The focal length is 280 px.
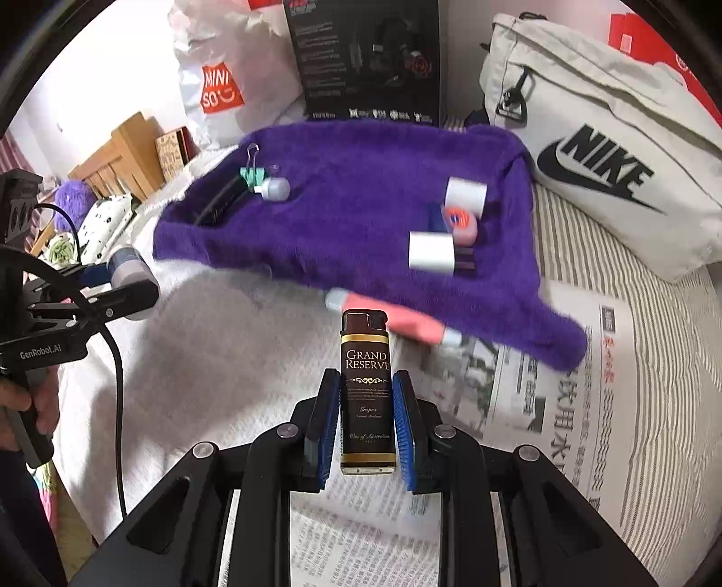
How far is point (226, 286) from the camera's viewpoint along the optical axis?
21.2 centimetres

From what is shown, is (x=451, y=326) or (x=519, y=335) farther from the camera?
(x=451, y=326)

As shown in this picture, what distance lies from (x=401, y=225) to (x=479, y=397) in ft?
0.468

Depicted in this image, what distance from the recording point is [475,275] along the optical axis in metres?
0.183

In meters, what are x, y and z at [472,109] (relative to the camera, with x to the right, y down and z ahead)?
(0.170, -0.319, 0.343)

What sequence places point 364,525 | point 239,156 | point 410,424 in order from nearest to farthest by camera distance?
point 410,424, point 364,525, point 239,156

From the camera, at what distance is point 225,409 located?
155 mm

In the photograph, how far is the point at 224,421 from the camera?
0.495 ft

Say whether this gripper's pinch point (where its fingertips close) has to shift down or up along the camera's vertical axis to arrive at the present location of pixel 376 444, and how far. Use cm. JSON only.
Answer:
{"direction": "down", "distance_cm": 2.1}

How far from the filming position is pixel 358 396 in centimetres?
11.5

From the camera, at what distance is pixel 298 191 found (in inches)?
10.26

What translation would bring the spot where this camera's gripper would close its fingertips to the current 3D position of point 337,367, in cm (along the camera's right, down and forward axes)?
(-1.9, 0.0, 3.7)

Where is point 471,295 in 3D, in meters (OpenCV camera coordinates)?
(0.056, -0.006, 0.141)

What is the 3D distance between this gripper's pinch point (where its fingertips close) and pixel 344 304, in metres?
0.062

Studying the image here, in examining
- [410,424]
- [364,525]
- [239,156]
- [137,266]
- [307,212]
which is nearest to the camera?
[410,424]

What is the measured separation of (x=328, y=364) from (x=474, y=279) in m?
0.112

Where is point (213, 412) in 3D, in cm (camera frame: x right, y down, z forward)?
(-10.1, 6.9, 15.4)

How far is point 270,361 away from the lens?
0.566 ft

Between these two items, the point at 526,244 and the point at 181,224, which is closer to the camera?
the point at 526,244

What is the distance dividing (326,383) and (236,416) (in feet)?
0.291

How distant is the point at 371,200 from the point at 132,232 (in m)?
0.372

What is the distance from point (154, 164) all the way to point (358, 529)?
101.9 centimetres

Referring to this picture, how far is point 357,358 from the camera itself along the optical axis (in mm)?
123

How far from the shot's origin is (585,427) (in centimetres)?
12.0

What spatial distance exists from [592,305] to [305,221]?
0.246 m

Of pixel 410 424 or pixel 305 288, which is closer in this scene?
pixel 410 424

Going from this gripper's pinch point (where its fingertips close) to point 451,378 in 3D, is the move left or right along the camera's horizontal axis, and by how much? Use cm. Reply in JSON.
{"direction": "right", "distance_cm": 4.9}
